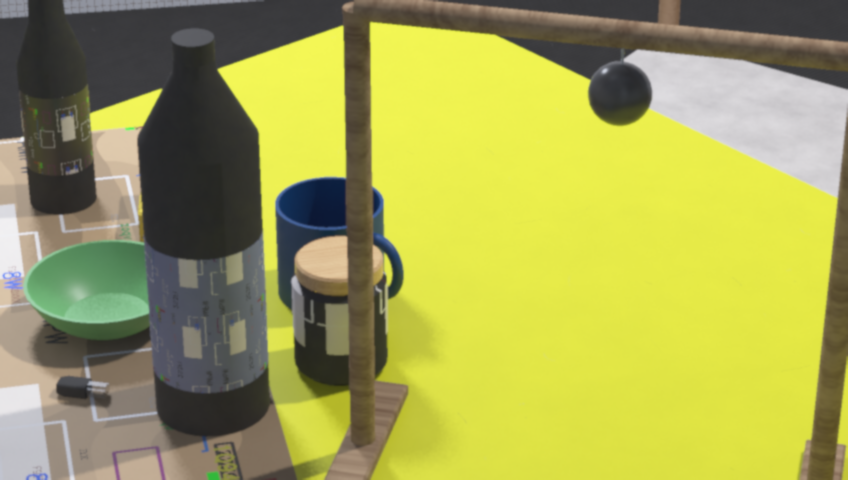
> Out of the ball located at (620, 93) and the jar located at (330, 311), which is closer in? Answer in a sentence.
The ball is closer to the camera.
> I need the actual distance from the jar located at (330, 311) to pixel (293, 111), not the on-screen one. Answer in a sentence.
It comes to 0.49 meters.
> I need to know if the bottle located at (204, 248) is closer than 0.7 meters to the camera.
No
> I'm trying to figure out if the plug located at (81, 387) or pixel (713, 201) is closer to the camera. Which? Answer in a sentence.
The plug located at (81, 387) is closer.
> What's the distance to pixel (695, 46) from the camera position? Answer in a sentence.
It's about 1.41 meters away.
